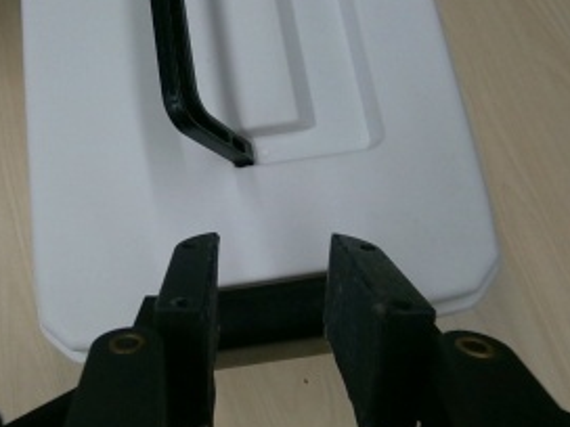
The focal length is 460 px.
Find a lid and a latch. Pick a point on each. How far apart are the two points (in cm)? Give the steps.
Lid: at (120, 143), depth ~ 17.4 cm
Latch: at (271, 308), depth ~ 16.2 cm
Difference across the image ~ 8.4 cm
Depth difference = 17.4 - 16.2 = 1.2 cm
Total distance = sqrt(difference across the image**2 + depth difference**2) = sqrt(8.4**2 + 1.2**2) = 8.5 cm
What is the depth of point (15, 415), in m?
0.30
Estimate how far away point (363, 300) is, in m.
0.08
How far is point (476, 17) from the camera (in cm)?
34.4
